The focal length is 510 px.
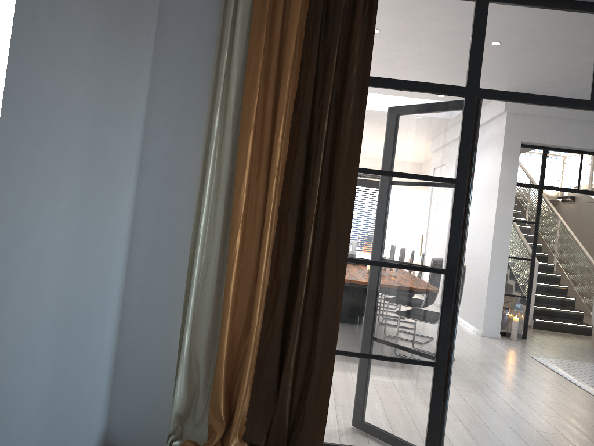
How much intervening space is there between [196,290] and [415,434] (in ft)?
4.82

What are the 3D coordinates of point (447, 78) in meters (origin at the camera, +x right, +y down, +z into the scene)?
(0.85, -0.74, 2.92)

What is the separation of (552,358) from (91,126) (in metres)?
5.90

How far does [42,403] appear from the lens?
6.46ft

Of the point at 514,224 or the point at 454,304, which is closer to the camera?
the point at 454,304

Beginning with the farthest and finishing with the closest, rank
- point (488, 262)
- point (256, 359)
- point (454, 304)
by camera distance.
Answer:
point (488, 262)
point (454, 304)
point (256, 359)

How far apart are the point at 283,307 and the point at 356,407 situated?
31.9 inches

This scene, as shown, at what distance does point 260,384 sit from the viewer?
8.46 feet

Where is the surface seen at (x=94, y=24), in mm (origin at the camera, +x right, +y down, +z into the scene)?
(-801, -730, 2032)

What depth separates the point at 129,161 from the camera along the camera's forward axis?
2580 mm

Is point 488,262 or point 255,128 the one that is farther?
point 488,262

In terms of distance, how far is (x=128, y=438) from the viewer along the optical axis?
2.71 meters

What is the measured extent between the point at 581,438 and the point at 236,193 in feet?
9.96

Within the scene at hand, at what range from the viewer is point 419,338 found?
2893mm

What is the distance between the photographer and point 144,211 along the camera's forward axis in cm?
273

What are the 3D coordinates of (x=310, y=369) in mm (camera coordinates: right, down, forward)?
(64, 782, 2515)

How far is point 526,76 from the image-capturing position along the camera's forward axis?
2906 mm

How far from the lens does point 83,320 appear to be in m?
2.25

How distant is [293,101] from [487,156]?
5.75 metres

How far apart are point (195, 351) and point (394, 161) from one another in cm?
149

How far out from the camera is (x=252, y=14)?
8.75 feet

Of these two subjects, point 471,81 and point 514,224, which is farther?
point 514,224

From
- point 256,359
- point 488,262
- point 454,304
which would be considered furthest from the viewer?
point 488,262
